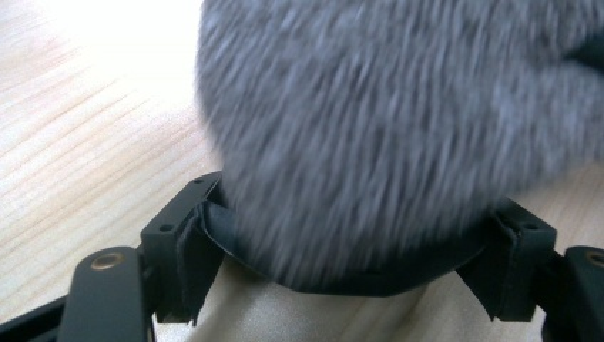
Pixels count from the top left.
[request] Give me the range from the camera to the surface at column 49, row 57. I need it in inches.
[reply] 6 in
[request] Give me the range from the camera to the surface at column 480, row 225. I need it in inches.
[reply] 3 in
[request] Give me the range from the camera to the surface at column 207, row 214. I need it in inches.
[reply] 3 in
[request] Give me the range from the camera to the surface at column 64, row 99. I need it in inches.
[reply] 5 in
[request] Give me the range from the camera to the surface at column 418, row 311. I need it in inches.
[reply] 4 in
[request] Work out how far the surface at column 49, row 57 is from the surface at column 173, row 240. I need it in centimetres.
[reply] 15 cm
